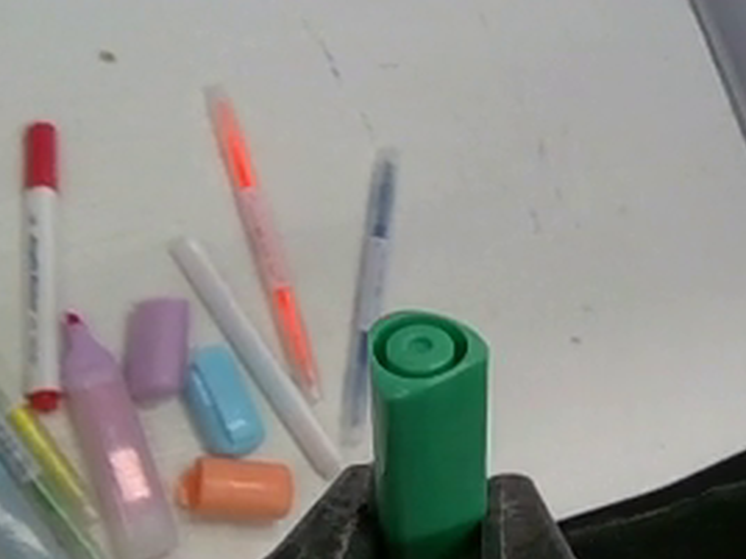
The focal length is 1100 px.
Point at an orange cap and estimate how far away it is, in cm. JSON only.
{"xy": [218, 488], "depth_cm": 44.2}
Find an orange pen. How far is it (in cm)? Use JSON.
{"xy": [263, 237], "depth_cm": 49.5}
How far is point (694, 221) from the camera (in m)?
0.65
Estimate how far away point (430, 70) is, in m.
0.58
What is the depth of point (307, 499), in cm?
47.8
